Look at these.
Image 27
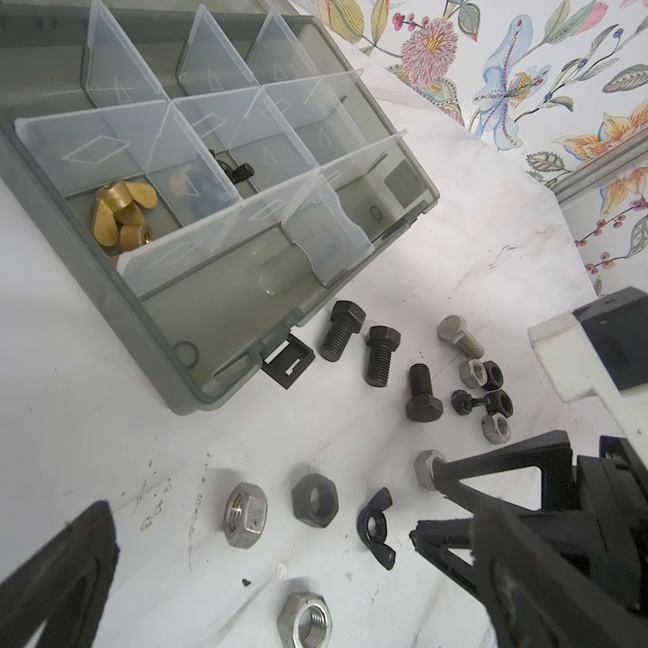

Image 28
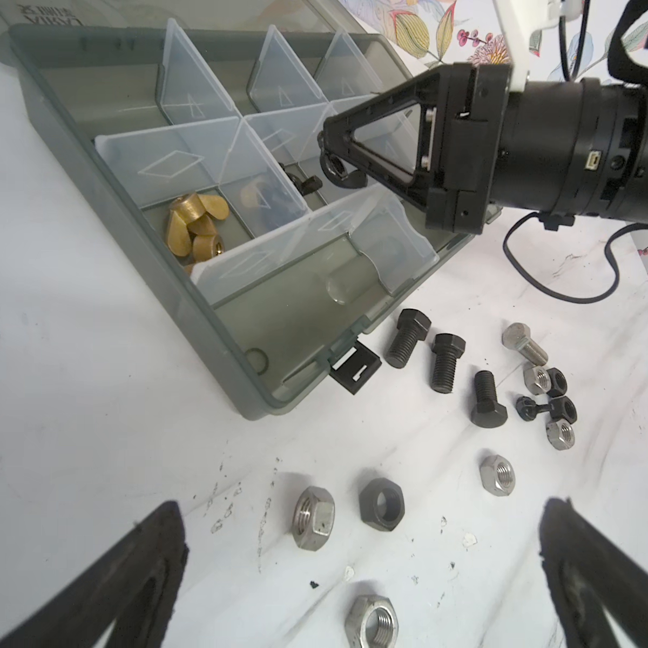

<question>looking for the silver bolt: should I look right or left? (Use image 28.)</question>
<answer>right</answer>
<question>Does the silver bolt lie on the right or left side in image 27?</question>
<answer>right</answer>
